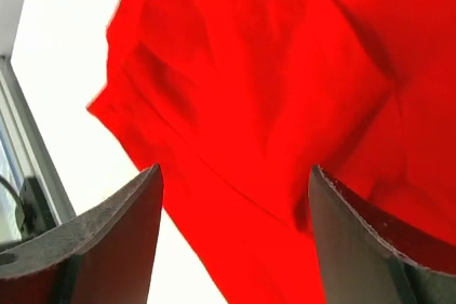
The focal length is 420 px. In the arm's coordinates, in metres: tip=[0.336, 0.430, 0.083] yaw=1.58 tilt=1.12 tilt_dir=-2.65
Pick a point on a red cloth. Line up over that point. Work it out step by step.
Red cloth: pixel (373, 21)
Spot straight below the gripper: (330, 170)
Gap right in the picture: about 0.027 m
Gap up in the picture: about 0.063 m
Picture right, in the arm's axes = (cos(yaw), sin(yaw)) = (cos(1.58), sin(1.58)) = (-0.009, 1.000)
Picture up, in the arm's axes = (-sin(yaw), cos(yaw)) = (-1.000, -0.009)
Move = gap right * picture right + gap up * picture up = 0.027 * (-0.009, 1.000) + 0.063 * (-1.000, -0.009) = (-0.063, 0.026) m
Goal = tip + move = (0.336, 0.430) + (-0.063, 0.026) = (0.273, 0.456) m
Length of the move = sqrt((-0.063)^2 + 0.026^2) = 0.068 m
Already lined up (within 0.02 m)? 0.068 >= 0.02, so no
